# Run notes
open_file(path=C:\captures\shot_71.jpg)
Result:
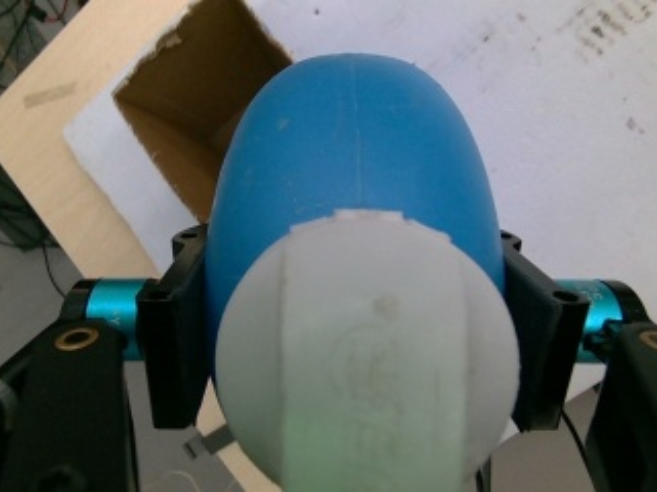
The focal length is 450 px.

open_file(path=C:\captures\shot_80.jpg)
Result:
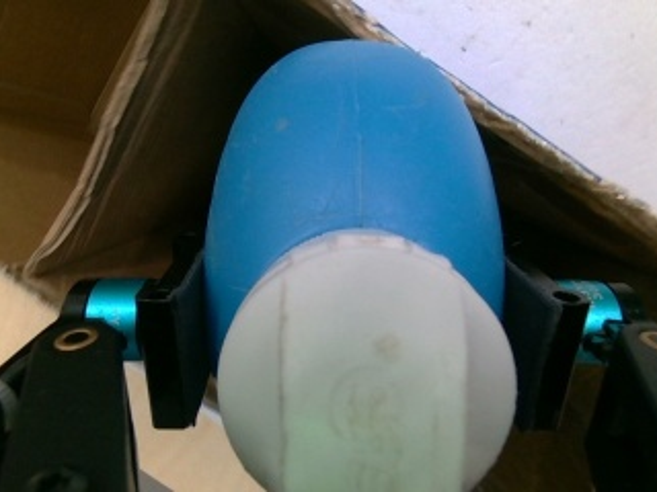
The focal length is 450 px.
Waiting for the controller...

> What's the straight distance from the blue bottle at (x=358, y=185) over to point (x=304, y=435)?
I get 1.5 inches.
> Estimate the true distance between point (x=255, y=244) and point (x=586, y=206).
~3.2 inches
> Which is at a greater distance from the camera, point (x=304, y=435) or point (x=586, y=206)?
Point (x=586, y=206) lies farther out.
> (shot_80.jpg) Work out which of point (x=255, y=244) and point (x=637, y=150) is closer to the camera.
Looks like point (x=255, y=244).
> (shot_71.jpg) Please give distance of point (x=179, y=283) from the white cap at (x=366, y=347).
Around 1.6 inches, point to point.
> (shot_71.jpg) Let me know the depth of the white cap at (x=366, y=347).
Roughly 2.2 inches from the viewpoint.
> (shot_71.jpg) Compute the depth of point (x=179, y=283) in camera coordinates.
That's 3.1 inches.
